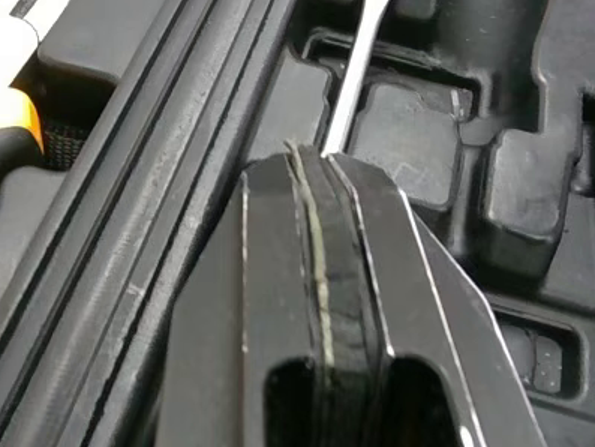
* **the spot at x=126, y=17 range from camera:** 118mm
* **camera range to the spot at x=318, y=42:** 133mm
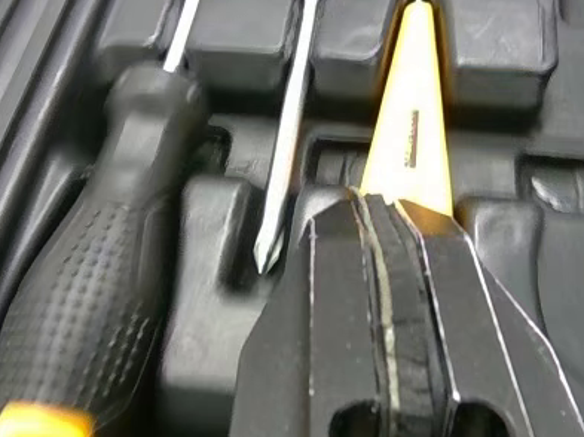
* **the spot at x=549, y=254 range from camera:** 111mm
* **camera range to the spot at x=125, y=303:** 103mm
